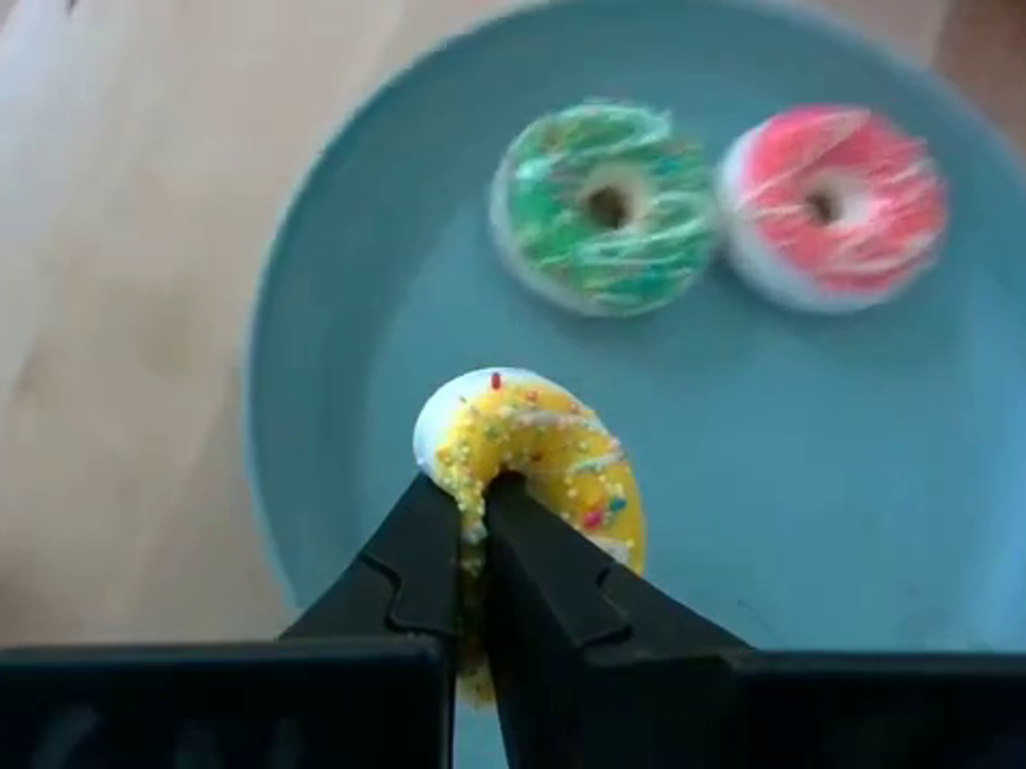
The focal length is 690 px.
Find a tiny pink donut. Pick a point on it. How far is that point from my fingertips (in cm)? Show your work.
Where the fingertips would meet: pixel (481, 512), depth ~ 11.0 cm
Tiny pink donut: pixel (828, 189), depth ~ 15.3 cm
Ahead = object depth - fingertip depth = 15.3 - 11.0 = 4.3 cm
Right of the fingertips ~ 8.1 cm
Down from the fingertips ~ -6.4 cm
Straight-line distance = sqrt(ahead**2 + right**2 + down**2) = sqrt(4.3**2 + 8.1**2 + (-6.4)**2) = 11.2 cm
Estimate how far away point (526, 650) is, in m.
0.07
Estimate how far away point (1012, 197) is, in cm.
16.0
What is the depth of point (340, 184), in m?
0.15
